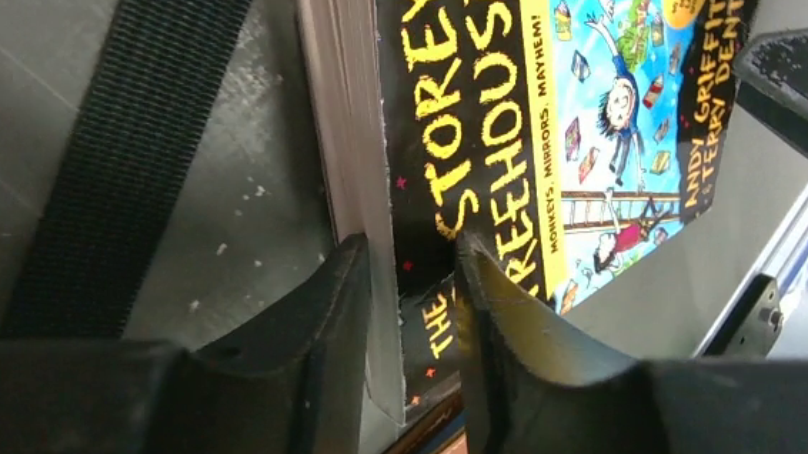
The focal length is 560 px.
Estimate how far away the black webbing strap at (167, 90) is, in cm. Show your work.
Actual span ≈ 2.5 cm
Edge pixels: (97, 65), (211, 106)
Apparent span = √((211 − 97)² + (106 − 65)²) = 121 px
Depth = focal length × actual span ÷ apparent span = 560 × 2.5 ÷ 121 = 11.6 cm
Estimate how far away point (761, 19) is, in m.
0.287
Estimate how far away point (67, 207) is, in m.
0.116
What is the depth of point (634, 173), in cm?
20.4
